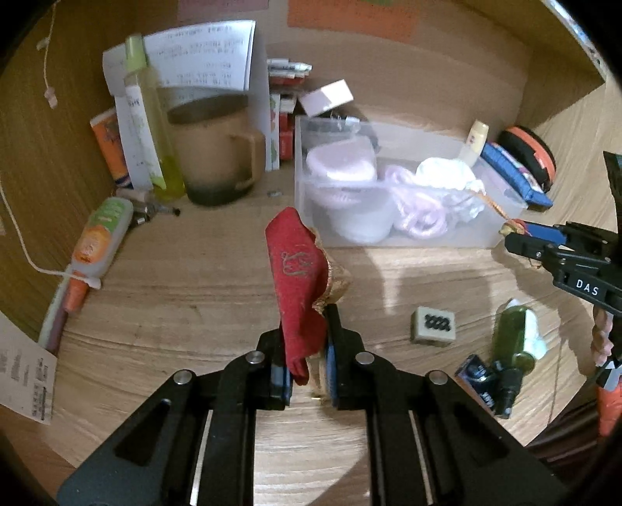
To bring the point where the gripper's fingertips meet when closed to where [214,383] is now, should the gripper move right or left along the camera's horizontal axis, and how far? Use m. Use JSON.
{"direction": "left", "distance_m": 0.033}

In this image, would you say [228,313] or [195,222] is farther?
[195,222]

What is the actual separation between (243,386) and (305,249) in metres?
0.059

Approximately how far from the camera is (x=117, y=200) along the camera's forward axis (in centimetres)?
21.0

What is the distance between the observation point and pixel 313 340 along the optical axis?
0.270 feet

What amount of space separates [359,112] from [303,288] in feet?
1.255

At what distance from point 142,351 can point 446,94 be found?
1.859 feet

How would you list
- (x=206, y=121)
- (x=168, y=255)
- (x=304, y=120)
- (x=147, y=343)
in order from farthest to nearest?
(x=304, y=120)
(x=168, y=255)
(x=206, y=121)
(x=147, y=343)

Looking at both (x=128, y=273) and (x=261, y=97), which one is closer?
(x=128, y=273)

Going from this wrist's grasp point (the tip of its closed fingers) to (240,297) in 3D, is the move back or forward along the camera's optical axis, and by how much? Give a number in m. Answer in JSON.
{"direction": "forward", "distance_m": 0.050}

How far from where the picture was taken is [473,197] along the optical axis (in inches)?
6.80

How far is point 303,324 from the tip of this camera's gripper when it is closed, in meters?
0.049

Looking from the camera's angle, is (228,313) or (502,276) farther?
(502,276)

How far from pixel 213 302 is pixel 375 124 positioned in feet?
0.902

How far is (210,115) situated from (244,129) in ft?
0.118

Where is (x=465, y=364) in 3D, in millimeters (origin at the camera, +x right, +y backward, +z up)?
(118, -141, -86)

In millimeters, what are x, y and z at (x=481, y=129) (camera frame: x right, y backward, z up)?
(326, -326, 236)

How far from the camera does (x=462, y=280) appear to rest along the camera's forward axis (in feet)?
0.660

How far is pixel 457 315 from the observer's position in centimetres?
17.5

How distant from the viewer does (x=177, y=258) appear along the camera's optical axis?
0.662ft

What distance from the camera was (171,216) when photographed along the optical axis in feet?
0.794

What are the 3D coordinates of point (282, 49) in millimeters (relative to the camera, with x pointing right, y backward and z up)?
(-44, -267, 310)

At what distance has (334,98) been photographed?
27.9 centimetres

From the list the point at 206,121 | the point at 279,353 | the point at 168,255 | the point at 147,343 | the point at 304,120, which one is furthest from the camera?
the point at 304,120

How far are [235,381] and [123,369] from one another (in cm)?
14.4

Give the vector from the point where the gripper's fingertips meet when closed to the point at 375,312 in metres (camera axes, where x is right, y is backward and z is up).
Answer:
(0.050, -0.047, -0.012)

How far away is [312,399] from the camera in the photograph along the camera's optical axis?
0.431ft
